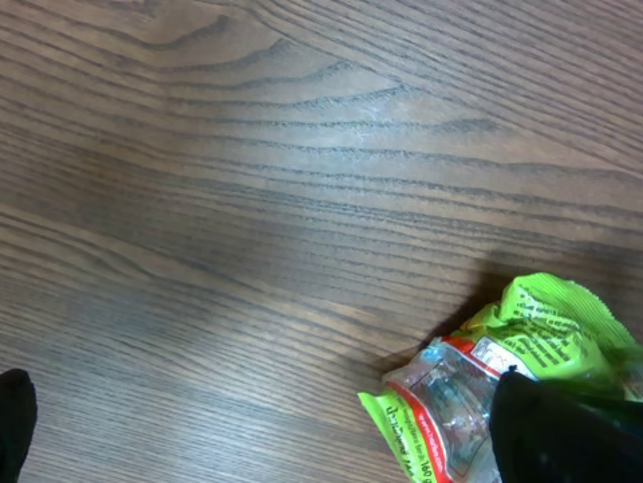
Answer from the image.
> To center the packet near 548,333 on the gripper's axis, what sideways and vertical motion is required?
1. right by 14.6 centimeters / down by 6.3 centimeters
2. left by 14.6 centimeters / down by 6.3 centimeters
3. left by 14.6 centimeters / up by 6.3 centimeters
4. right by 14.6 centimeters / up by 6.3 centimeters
1
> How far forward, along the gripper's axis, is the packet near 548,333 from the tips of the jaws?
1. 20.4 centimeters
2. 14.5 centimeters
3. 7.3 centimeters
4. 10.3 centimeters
4
